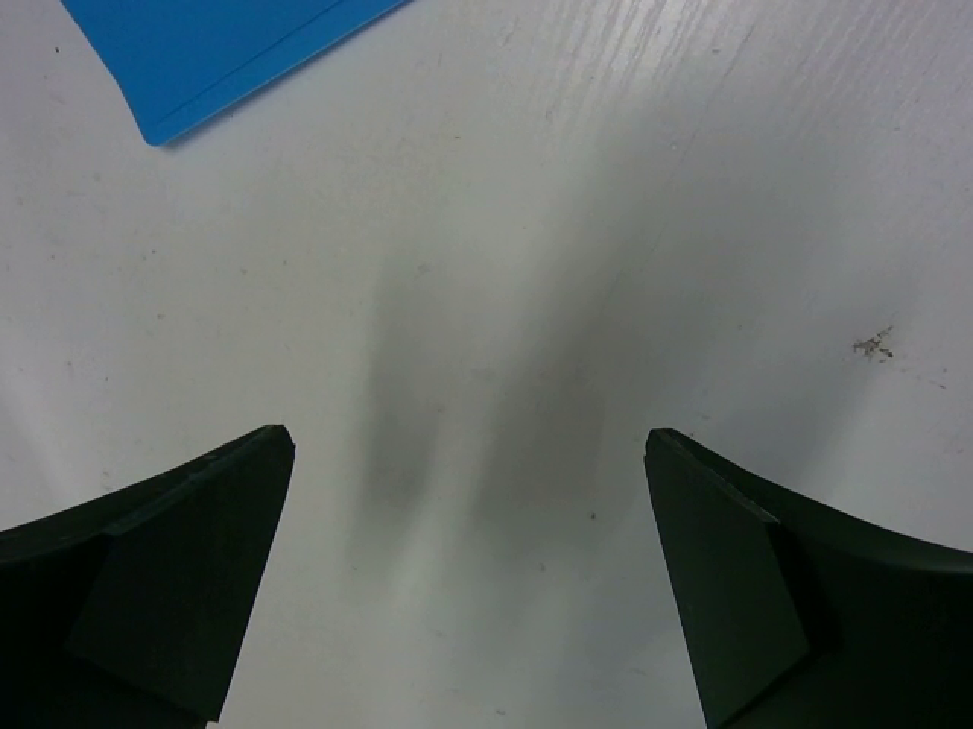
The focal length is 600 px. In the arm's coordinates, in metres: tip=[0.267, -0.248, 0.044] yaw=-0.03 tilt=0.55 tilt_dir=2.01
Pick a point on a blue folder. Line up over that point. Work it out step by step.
Blue folder: pixel (184, 59)
Where the gripper would land: (508, 375)
Error right in the image ~ -0.097 m
Error up in the image ~ 0.091 m
Image right, in the arm's axes = (cos(yaw), sin(yaw)) = (cos(-0.03), sin(-0.03)) = (1.000, -0.030)
Image up, in the arm's axes = (-sin(yaw), cos(yaw)) = (0.030, 1.000)
Move = error right * image right + error up * image up = -0.097 * (1.000, -0.030) + 0.091 * (0.030, 1.000) = (-0.094, 0.094) m
Goal = tip + move = (0.267, -0.248) + (-0.094, 0.094) = (0.173, -0.154) m
Distance to move = sqrt((-0.094)**2 + 0.094**2) = 0.133 m
Already lined up (within 0.02 m)? 0.133 >= 0.02, so no
